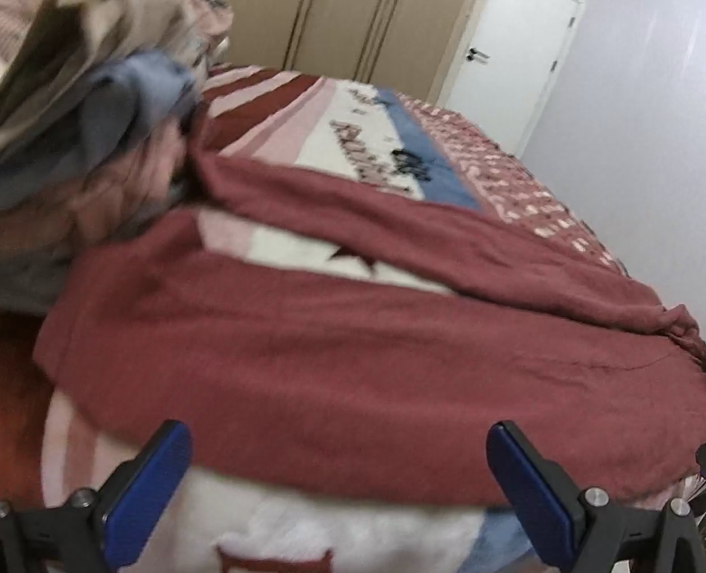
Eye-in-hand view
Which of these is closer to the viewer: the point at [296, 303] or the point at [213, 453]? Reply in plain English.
Closer: the point at [213, 453]
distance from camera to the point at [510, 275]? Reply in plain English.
I'd say 254 millimeters.
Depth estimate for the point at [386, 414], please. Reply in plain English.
Maybe 143 millimeters.
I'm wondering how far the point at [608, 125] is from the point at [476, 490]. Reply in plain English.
Somewhere around 2558 millimeters.
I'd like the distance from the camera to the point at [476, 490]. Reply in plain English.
Its depth is about 131 millimeters.
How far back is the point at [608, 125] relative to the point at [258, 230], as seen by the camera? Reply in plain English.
Looks like 1456 millimeters.
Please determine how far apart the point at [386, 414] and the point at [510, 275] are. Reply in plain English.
They're about 169 millimeters apart.
